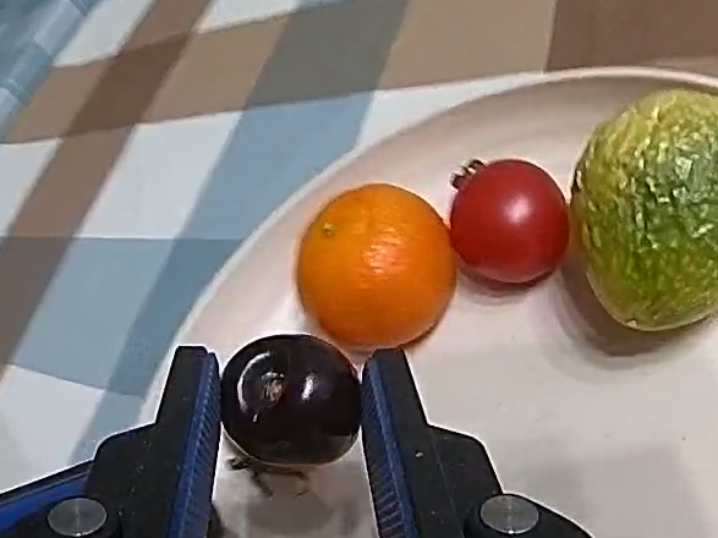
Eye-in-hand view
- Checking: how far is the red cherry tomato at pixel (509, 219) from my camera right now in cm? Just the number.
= 17
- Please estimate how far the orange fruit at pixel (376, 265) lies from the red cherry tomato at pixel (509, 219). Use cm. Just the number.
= 3
